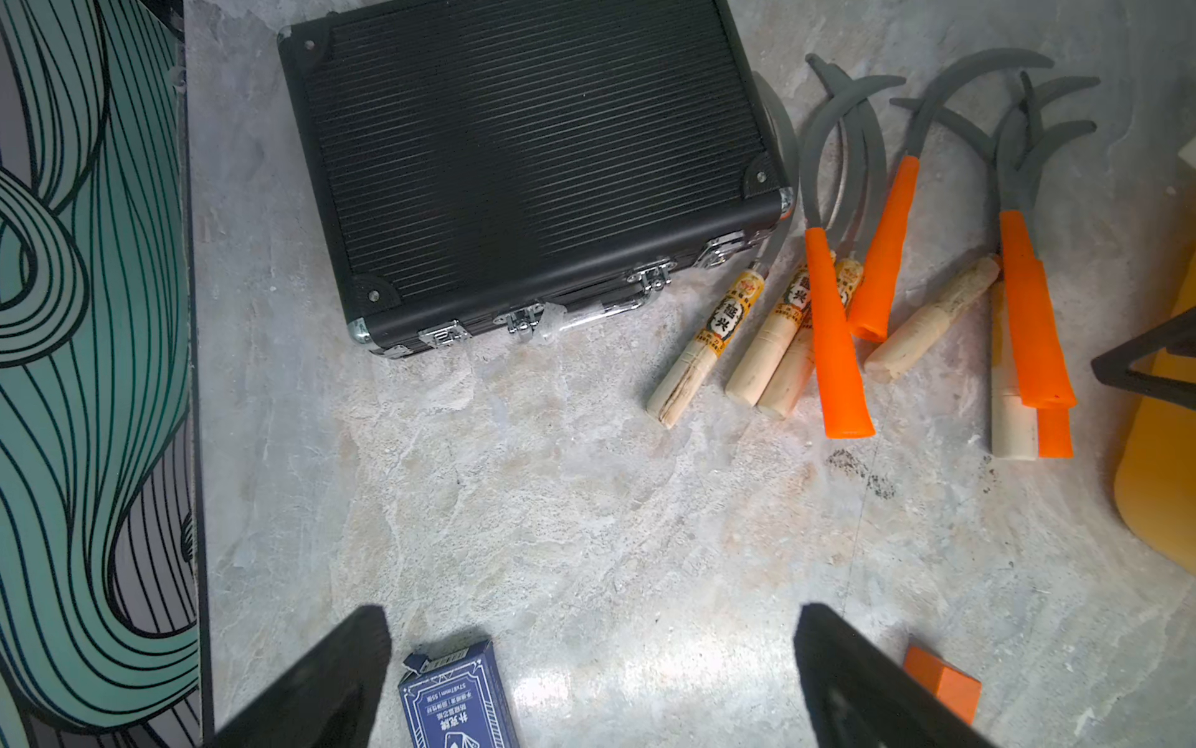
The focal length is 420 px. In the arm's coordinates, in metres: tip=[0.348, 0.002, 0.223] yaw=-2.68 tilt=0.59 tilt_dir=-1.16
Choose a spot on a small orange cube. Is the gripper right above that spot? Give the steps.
Small orange cube: pixel (953, 687)
Where the gripper would land: (581, 491)
Error right in the picture ≈ 0.249 m
Error up in the picture ≈ -0.118 m
Picture right, in the arm's axes = (cos(yaw), sin(yaw)) = (cos(-2.68), sin(-2.68)) = (-0.895, -0.445)
Picture up, in the arm's axes = (-sin(yaw), cos(yaw)) = (0.445, -0.895)
Move = error right × picture right + error up × picture up = 0.249 × (-0.895, -0.445) + (-0.118) × (0.445, -0.895) = (-0.275, -0.005) m
New position = tip + move = (0.348, 0.002) + (-0.275, -0.005) = (0.073, -0.003) m
Length of the move = √((-0.275)² + (-0.005)²) = 0.275 m
Lined up (within 0.02 m)? 0.275 ≥ 0.02, so no
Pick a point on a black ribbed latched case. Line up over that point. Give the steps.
Black ribbed latched case: pixel (537, 146)
Where the gripper would land: (581, 491)
Error right in the picture ≈ -0.028 m
Error up in the picture ≈ 0.211 m
Picture right, in the arm's axes = (cos(yaw), sin(yaw)) = (cos(-2.68), sin(-2.68)) = (-0.895, -0.445)
Picture up, in the arm's axes = (-sin(yaw), cos(yaw)) = (0.445, -0.895)
Move = error right × picture right + error up × picture up = -0.028 × (-0.895, -0.445) + 0.211 × (0.445, -0.895) = (0.119, -0.176) m
New position = tip + move = (0.348, 0.002) + (0.119, -0.176) = (0.467, -0.174) m
Length of the move = √(0.119² + (-0.176)²) = 0.212 m
Lined up already (within 0.02 m)? 0.212 ≥ 0.02, so no
